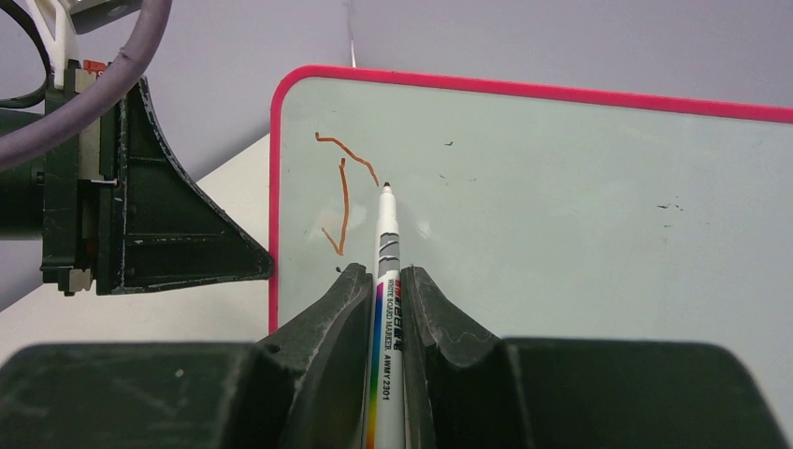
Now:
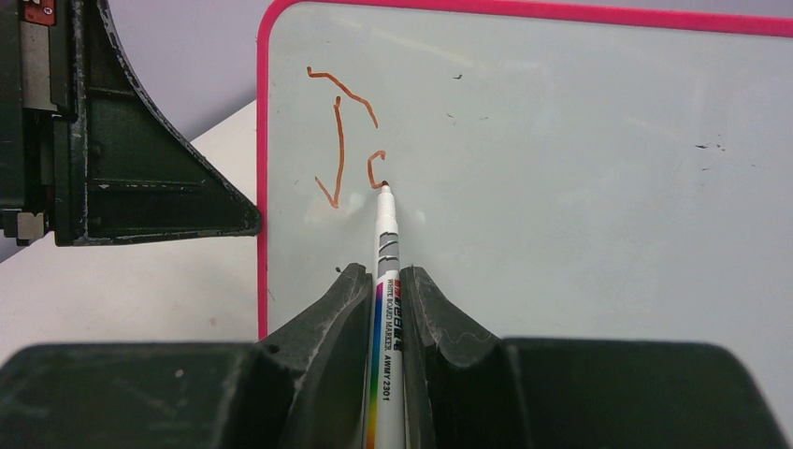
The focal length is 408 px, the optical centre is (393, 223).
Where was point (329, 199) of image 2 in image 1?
[335, 247]
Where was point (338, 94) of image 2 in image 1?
[343, 156]
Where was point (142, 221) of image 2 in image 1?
[168, 273]
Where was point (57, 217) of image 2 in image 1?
[99, 270]
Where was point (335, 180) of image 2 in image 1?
[340, 230]
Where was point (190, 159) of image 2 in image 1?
[211, 213]
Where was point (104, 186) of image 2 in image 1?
[138, 241]
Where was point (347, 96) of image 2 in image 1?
[351, 158]
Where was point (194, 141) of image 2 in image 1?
[201, 176]
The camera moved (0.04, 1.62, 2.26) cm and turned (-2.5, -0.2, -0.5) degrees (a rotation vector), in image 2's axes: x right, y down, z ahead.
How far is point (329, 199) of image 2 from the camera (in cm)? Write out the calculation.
Match in image 1: (335, 247)
Lens distortion: small
With the camera's turn undone = (335, 247) rotated by (2.5, 0.2, 0.5) degrees = (336, 229)
Disparity in y = 229 − 199 = 30 px
Pixels from centre = 229 − 223 = 6 px
Depth = (focal length × move down − pixels from centre × move ahead) / disparity = (408 × 1.62 − 6 × 2.26) / 30 = (660.96 − 13.56) / 30 = 647.4 / 30 = 21.6 cm
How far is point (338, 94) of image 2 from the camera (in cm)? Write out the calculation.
Match in image 1: (343, 156)
Lens distortion: small
With the camera's turn undone = (343, 156) rotated by (2.5, 0.2, 0.5) degrees = (345, 137)
Disparity in y = 137 − 94 = 43 px
Pixels from centre = 137 − 223 = -86 px
Depth = (focal length × move down − pixels from centre × move ahead) / disparity = (408 × 1.62 − (-86) × 2.26) / 43 = (660.96 − (-194.36)) / 43 = 855.32 / 43 = 19.9 cm
